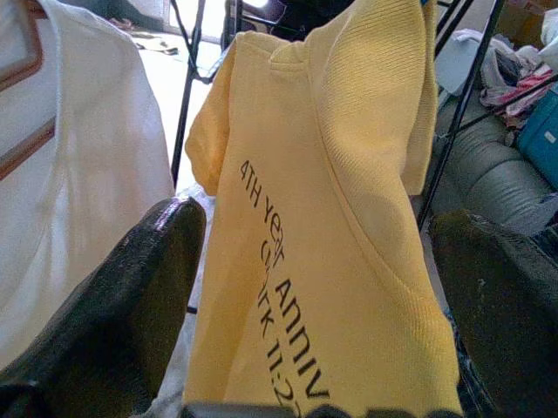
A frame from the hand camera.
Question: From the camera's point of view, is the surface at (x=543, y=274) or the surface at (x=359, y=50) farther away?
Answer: surface at (x=359, y=50)

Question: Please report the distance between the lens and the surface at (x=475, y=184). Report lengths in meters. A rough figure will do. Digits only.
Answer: 1.04

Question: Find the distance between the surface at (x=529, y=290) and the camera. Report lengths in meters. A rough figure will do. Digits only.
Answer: 0.07

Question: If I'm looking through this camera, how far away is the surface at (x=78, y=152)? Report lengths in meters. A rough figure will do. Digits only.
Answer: 0.30

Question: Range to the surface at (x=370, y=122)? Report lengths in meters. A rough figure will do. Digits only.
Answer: 0.13

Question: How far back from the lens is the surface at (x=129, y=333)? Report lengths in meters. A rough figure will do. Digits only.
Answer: 0.06

